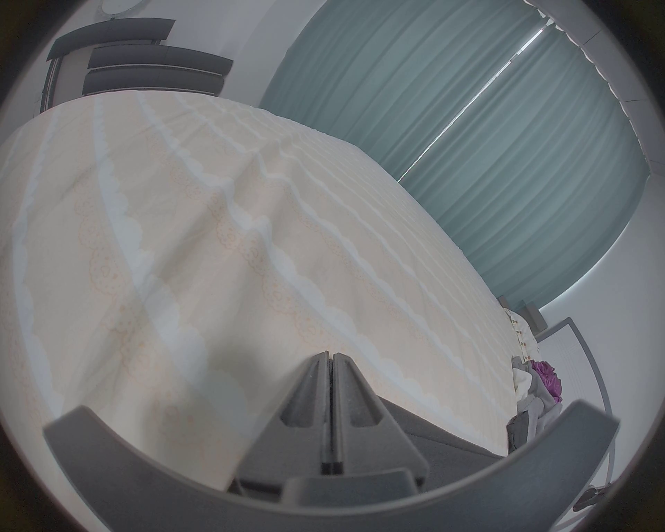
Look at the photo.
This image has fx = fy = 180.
What distance is the spot at <351, 207> from the camera at?
A. 25.7 cm B. 14.1 cm
A. 25.7 cm
What distance is the spot at <465, 381> from the camera at?
A. 16.8 cm B. 5.9 cm C. 3.5 cm D. 10.0 cm
A. 16.8 cm
What distance is the spot at <465, 222> from the camera at?
A. 32.9 cm B. 61.5 cm C. 114.9 cm
C. 114.9 cm
